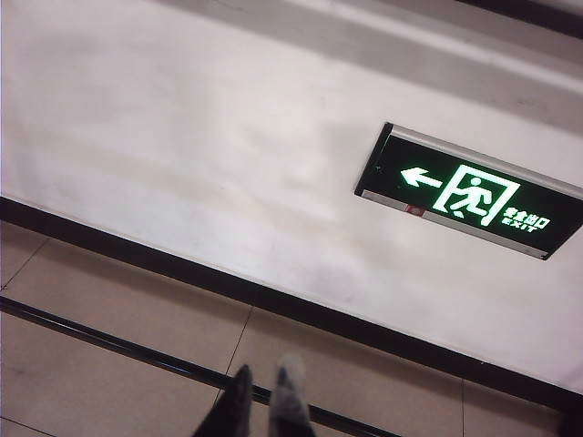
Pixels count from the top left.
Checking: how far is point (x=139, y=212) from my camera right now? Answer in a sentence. The camera is separated from point (x=139, y=212) by 1.017 m.
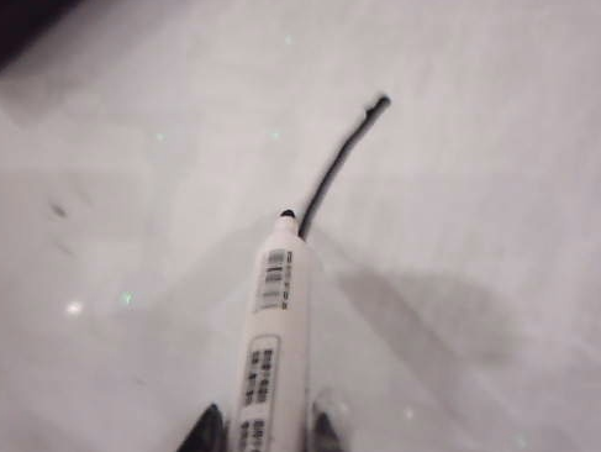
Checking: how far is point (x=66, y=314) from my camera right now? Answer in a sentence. The camera is separated from point (x=66, y=314) by 0.222 m.
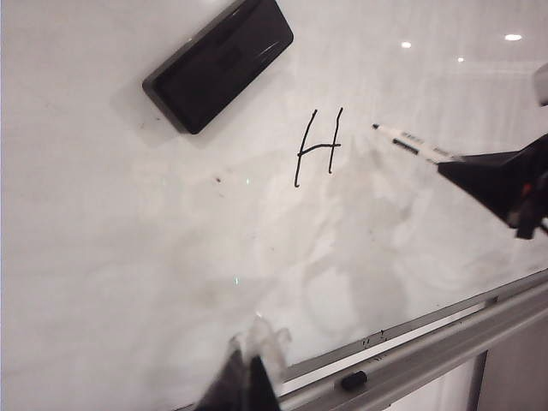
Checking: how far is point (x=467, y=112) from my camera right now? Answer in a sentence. The camera is separated from point (x=467, y=112) by 0.545 m.
